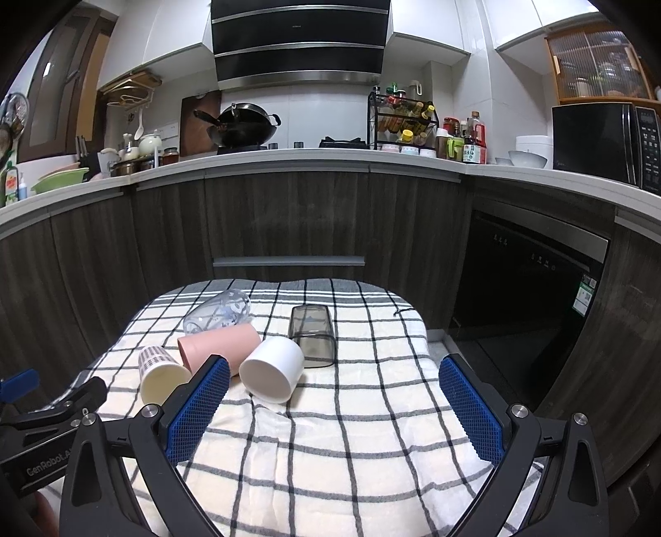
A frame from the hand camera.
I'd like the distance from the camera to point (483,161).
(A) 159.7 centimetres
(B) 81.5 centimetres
B
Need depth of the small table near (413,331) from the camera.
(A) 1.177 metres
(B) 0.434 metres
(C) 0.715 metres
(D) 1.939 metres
B
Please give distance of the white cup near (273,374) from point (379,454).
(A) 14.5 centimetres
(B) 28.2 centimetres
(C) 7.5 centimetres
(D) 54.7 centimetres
A
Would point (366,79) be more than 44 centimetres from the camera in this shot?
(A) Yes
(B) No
A
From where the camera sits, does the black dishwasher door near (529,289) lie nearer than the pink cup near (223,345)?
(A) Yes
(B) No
B
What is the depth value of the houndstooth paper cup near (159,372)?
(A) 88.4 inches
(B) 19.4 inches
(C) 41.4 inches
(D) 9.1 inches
D
